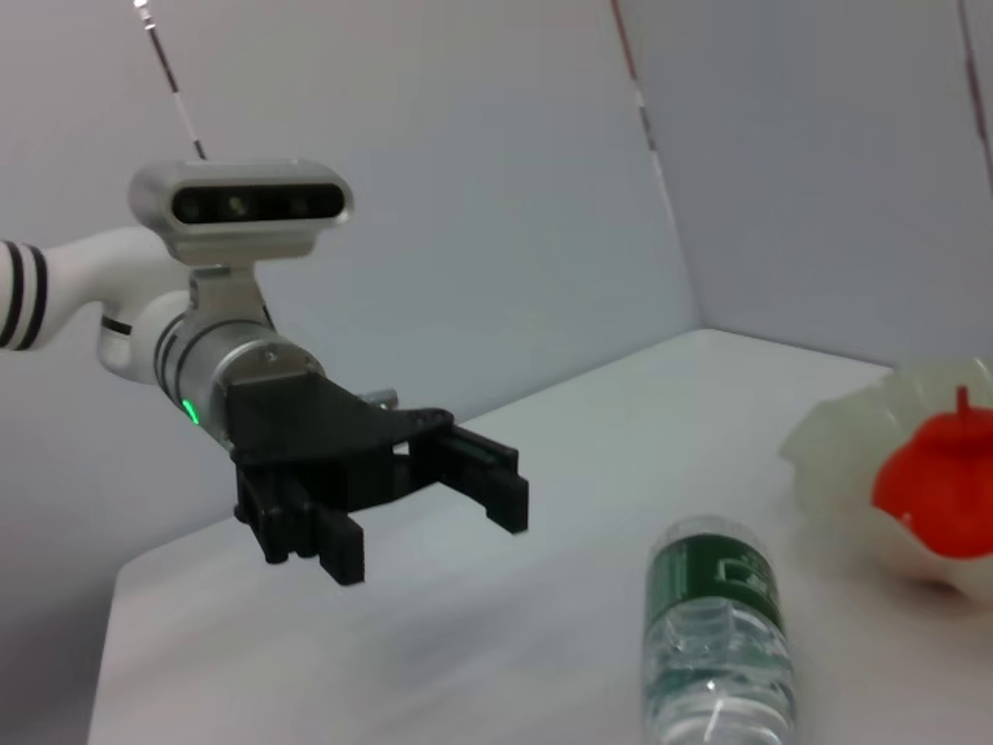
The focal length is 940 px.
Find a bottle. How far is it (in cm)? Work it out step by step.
Pixel: (716, 655)
Opposite edges: (646, 630), (782, 630)
Size in pixels = 782 - 646 = 136 px
Physical size ≈ 5.5 cm
Distance = focal length * physical size / size in pixels = 940 * 5.5 / 136 = 38.0 cm
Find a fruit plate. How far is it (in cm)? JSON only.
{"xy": [849, 435], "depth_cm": 53.3}
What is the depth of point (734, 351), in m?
0.882
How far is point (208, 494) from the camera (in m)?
0.867
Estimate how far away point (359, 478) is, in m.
0.370
